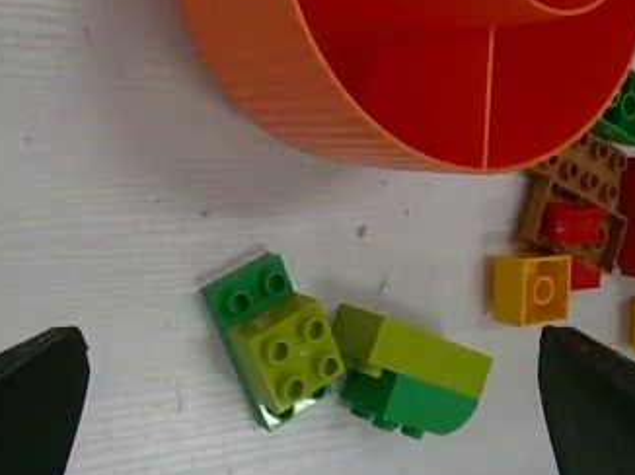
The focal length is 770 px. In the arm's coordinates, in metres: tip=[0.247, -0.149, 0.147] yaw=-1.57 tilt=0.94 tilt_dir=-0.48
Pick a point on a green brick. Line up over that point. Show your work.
Green brick: pixel (624, 123)
Where the gripper would land: (108, 277)
Offset right in the picture ≈ 0.252 m
Offset up in the picture ≈ 0.061 m
Picture right, in the arm's axes = (cos(yaw), sin(yaw)) = (cos(-1.57), sin(-1.57)) = (0.001, -1.000)
Picture up, in the arm's axes = (-sin(yaw), cos(yaw)) = (1.000, 0.001)
Move = offset right × picture right + offset up × picture up = 0.252 × (0.001, -1.000) + 0.061 × (1.000, 0.001) = (0.061, -0.252) m
New position = tip + move = (0.247, -0.149) + (0.061, -0.252) = (0.308, -0.401) m
Distance to move = √(0.061² + (-0.252)²) = 0.259 m
Lined up before moving (within 0.02 m)? 0.259 ≥ 0.02, so no
